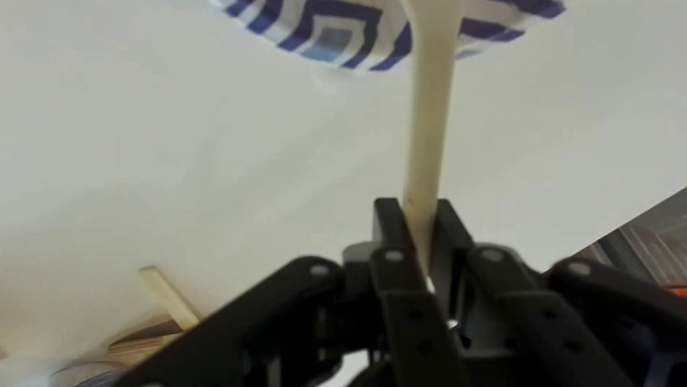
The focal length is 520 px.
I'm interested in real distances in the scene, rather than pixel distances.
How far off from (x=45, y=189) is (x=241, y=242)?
0.341 feet

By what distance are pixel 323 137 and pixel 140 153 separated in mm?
79

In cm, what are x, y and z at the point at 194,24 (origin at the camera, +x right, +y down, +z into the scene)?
(-4.9, -5.6, 17.0)

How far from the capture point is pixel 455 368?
0.083 metres

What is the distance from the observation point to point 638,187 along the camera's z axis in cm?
37.2

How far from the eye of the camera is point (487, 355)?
99 mm

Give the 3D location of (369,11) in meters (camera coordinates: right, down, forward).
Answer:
(0.008, -0.057, 0.163)

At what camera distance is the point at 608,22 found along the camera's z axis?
226mm

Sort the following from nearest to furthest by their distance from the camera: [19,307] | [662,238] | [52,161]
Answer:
[52,161] → [19,307] → [662,238]

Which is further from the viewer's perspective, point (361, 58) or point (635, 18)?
point (635, 18)

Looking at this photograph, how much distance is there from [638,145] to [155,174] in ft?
0.907

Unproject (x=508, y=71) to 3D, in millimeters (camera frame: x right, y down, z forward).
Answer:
(72, -54, 234)

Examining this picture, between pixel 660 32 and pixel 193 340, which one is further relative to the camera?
pixel 660 32

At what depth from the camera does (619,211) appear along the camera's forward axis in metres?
0.395

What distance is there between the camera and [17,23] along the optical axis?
0.153m

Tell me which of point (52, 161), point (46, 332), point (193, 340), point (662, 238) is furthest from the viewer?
point (662, 238)

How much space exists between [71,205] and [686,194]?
286.7 centimetres

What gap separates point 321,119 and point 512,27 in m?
0.088

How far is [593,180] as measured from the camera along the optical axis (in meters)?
0.344

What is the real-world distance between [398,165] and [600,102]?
0.108 metres

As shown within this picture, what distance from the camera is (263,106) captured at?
209 millimetres

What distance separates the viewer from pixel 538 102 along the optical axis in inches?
10.19

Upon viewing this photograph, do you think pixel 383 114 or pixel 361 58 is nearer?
pixel 361 58
